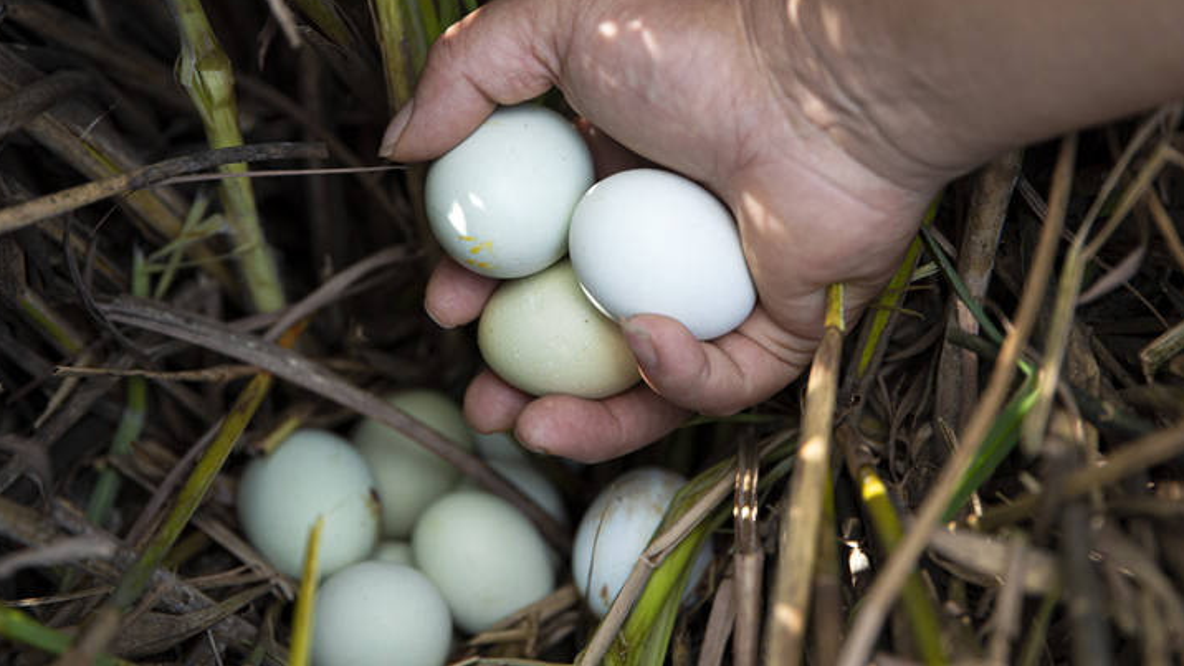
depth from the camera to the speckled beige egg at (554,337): 45.1 cm.
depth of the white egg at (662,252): 42.4 cm.
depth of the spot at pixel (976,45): 38.8 cm.
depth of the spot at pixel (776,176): 42.9 cm.
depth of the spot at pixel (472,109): 44.7 cm.
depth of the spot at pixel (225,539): 48.2 cm.
